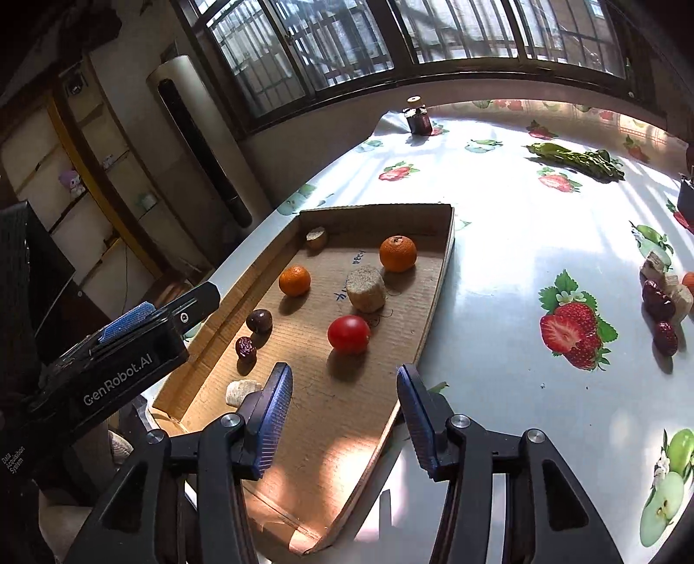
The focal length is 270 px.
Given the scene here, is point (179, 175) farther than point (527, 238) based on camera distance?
Yes

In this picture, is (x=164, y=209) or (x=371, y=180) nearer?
(x=371, y=180)

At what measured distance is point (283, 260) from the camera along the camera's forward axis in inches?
12.93

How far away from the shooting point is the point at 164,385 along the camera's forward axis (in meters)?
0.209

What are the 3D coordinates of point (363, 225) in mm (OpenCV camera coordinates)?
(24, -87, 301)

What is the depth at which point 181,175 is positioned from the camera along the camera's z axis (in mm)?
1504

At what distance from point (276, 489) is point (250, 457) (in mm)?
121

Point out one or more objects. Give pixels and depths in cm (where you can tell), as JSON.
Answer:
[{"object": "tablecloth", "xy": [499, 269], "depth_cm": 20.9}, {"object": "red tomato", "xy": [348, 334], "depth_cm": 19.1}, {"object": "cardboard tray", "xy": [442, 261]}]

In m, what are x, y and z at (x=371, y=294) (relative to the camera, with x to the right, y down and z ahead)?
(0.022, -0.004, 0.208)

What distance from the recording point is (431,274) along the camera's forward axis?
0.233 m

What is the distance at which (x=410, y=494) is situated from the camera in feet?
0.410

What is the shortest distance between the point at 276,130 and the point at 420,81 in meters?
1.006

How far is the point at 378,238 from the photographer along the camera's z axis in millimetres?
295

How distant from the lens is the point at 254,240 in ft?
1.225

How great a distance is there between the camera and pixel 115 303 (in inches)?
56.84

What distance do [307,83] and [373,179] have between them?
56.06 inches

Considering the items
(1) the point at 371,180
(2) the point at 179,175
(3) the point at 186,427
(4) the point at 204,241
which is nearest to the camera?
(3) the point at 186,427

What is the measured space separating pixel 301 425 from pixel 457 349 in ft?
0.416
